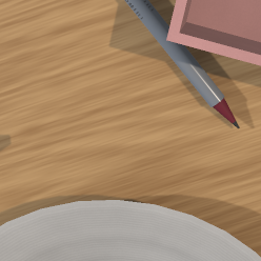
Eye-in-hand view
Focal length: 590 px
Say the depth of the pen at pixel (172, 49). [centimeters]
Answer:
31.0 centimeters
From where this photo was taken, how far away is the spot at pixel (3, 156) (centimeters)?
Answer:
35.4 centimeters
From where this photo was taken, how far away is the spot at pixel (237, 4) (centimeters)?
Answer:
30.4 centimeters
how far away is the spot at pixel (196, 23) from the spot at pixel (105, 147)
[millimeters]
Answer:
88 millimeters
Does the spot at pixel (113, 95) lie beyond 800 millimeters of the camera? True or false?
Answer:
false
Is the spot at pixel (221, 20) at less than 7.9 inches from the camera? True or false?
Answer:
false
